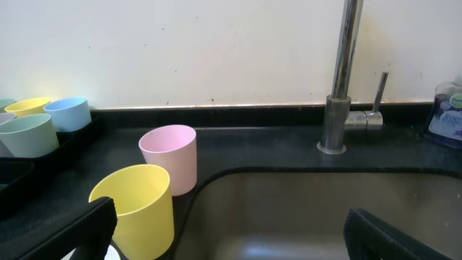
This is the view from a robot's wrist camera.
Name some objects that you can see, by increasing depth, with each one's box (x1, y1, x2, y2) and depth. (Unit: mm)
1. yellow cup: [89, 165, 174, 260]; 276 mm
2. black tray: [0, 117, 103, 220]; 333 mm
3. pink cup: [139, 125, 197, 196]; 342 mm
4. metal faucet: [317, 0, 388, 155]; 375 mm
5. light green cup: [0, 114, 59, 157]; 378 mm
6. soap bottle: [423, 76, 462, 149]; 402 mm
7. sink: [174, 173, 462, 260]; 427 mm
8. light blue cup: [44, 97, 91, 132]; 456 mm
9. yellow cup: [4, 98, 51, 118]; 497 mm

